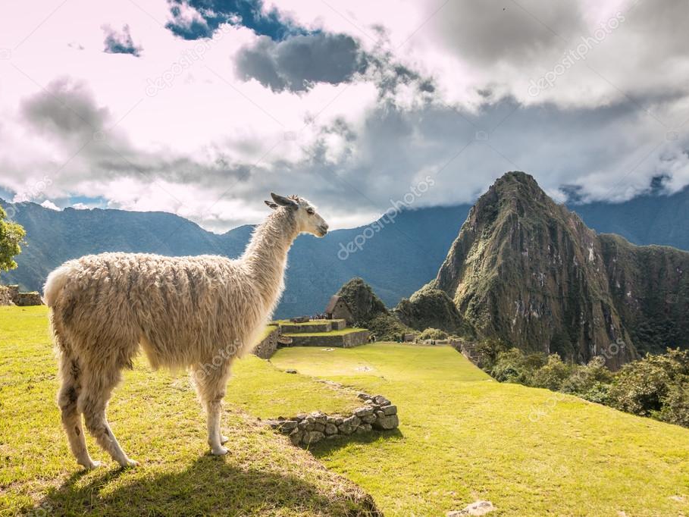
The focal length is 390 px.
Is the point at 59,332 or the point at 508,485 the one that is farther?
the point at 508,485

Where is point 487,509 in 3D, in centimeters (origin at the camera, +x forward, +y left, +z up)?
(531, -197, -346)

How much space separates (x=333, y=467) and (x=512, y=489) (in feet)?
9.11

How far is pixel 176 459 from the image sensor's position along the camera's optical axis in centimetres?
439

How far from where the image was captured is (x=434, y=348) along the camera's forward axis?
30592 mm

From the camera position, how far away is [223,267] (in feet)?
17.0

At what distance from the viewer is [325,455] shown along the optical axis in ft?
21.6

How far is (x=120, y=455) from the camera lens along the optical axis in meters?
4.04

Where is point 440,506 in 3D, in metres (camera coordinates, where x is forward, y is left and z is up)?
(5.28, -1.31, -3.40)

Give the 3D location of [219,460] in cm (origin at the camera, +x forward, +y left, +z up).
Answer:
(449, 146, -236)

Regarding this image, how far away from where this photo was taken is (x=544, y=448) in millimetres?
7592

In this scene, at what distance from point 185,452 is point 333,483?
70.7 inches

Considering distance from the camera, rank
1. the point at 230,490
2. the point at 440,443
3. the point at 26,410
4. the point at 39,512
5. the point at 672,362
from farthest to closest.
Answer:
the point at 672,362 → the point at 440,443 → the point at 26,410 → the point at 230,490 → the point at 39,512

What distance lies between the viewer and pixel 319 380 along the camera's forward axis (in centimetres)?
1036

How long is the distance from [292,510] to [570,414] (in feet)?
29.5

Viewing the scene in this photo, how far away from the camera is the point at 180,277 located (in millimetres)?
4663

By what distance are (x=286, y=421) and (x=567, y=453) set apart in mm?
5423

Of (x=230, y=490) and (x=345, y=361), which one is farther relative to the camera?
(x=345, y=361)

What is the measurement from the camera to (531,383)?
2806cm

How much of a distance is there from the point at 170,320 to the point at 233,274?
1.01m

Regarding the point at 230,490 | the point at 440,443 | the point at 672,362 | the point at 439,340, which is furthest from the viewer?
the point at 439,340

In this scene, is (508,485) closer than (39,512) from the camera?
No

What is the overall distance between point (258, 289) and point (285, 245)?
92 cm
